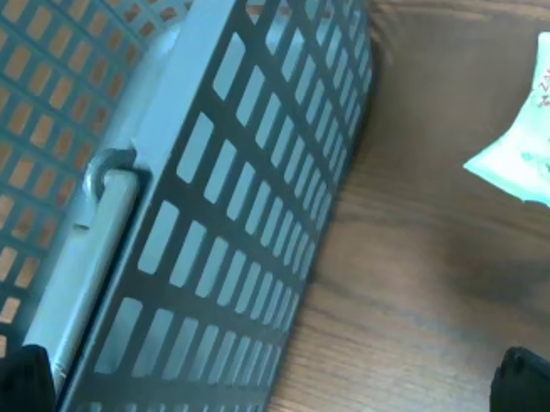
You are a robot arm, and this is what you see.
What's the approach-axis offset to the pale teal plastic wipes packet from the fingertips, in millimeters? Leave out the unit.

263

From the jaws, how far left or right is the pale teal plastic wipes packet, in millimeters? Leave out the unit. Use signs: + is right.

186

